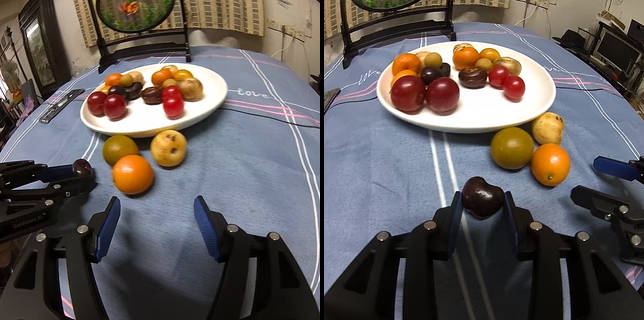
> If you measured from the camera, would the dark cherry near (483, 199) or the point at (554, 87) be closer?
The dark cherry near (483, 199), it seems.
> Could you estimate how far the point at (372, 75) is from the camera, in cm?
Maybe 20.8 cm.
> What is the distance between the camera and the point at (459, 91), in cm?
That's 16.4 cm.
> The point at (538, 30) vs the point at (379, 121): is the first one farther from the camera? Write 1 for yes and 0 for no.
1
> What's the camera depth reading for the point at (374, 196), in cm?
The camera is 11.7 cm from the point at (374, 196).
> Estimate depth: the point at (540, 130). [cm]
I'd say 15.6 cm.
